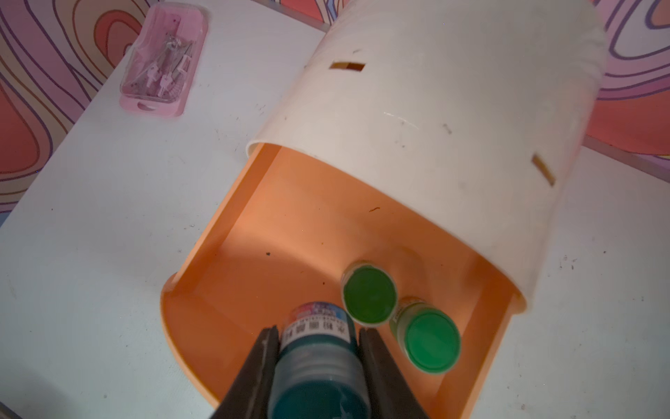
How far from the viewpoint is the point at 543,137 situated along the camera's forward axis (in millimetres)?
123

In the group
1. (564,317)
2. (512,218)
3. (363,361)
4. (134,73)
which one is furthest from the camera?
(134,73)

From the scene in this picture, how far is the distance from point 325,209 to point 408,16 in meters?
0.12

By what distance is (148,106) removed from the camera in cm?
39.6

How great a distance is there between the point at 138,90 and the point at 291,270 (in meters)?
0.43

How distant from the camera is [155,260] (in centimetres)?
35.7

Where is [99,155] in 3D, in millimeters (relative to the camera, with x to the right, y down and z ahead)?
(-374, -82, 392)

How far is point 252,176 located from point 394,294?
123mm

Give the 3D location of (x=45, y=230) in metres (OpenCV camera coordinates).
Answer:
(-0.438, 0.032, 0.369)

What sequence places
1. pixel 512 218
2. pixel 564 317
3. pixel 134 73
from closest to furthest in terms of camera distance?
pixel 512 218 → pixel 564 317 → pixel 134 73

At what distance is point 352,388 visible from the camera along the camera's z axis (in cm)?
6.4

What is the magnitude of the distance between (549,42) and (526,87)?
3.5 cm

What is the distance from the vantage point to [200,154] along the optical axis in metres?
0.39

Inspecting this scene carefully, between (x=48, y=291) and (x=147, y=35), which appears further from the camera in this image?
(x=147, y=35)

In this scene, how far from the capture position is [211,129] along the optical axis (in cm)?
39.7

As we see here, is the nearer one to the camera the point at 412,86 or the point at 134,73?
the point at 412,86

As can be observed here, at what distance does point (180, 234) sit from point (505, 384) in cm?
50.4

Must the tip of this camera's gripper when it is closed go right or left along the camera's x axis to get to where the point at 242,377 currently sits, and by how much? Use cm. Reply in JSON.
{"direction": "left", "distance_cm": 2.2}

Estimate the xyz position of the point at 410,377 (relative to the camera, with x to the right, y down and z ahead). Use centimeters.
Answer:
(5.8, 10.6, 15.7)

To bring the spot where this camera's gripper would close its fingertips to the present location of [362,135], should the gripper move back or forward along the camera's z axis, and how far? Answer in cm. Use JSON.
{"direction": "forward", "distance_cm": 2.0}

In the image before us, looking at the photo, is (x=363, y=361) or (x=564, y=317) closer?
(x=363, y=361)

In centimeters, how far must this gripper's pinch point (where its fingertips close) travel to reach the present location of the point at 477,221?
8.5

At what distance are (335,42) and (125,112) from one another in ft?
1.46

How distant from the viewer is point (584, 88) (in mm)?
140

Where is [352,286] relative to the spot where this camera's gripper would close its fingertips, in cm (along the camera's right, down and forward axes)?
(1.7, -0.7, 4.5)

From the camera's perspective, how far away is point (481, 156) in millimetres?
114

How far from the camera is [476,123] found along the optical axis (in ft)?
0.38
